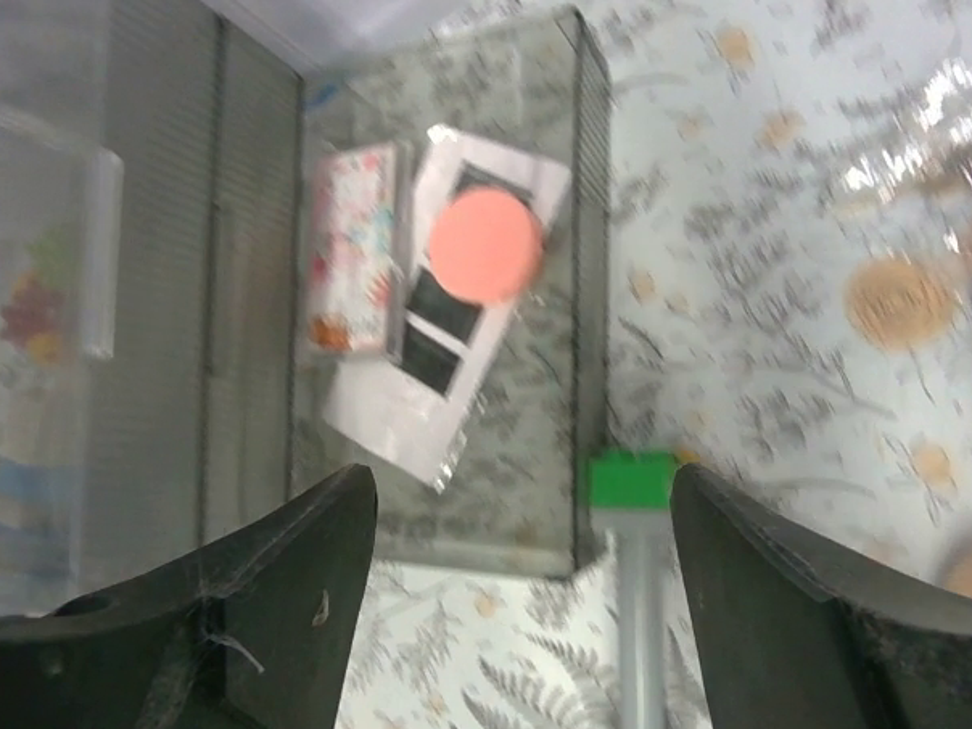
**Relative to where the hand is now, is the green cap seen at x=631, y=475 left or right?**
right

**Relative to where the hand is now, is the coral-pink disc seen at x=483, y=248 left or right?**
left

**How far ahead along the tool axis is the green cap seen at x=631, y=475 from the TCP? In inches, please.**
About 3 inches.

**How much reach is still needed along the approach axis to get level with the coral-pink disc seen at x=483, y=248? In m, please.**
Still 0.18 meters.

